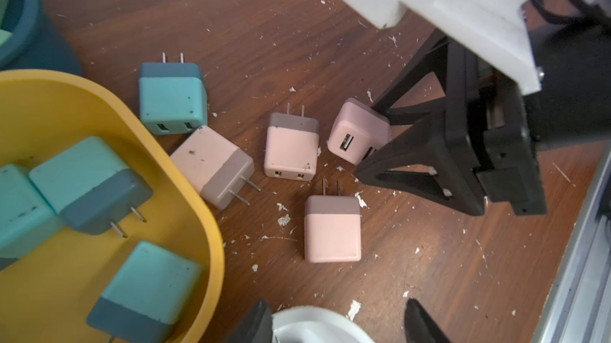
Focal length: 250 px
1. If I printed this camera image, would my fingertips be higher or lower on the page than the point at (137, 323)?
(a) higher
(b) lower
(a) higher
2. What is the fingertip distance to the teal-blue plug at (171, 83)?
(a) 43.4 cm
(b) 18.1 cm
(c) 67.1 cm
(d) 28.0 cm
(b) 18.1 cm
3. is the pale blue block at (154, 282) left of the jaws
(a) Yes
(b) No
(a) Yes
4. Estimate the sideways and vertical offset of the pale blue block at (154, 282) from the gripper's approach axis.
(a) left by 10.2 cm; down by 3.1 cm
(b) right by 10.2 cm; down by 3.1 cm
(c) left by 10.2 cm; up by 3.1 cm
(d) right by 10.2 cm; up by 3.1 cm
(a) left by 10.2 cm; down by 3.1 cm
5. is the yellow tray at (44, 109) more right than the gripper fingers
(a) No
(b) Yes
(a) No
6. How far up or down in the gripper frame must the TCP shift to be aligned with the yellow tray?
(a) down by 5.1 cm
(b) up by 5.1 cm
(b) up by 5.1 cm
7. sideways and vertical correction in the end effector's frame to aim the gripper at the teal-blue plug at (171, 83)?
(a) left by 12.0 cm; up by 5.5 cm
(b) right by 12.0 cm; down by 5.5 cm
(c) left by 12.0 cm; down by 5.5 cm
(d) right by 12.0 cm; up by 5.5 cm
(a) left by 12.0 cm; up by 5.5 cm
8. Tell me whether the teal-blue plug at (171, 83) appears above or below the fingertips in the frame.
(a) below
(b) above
(b) above
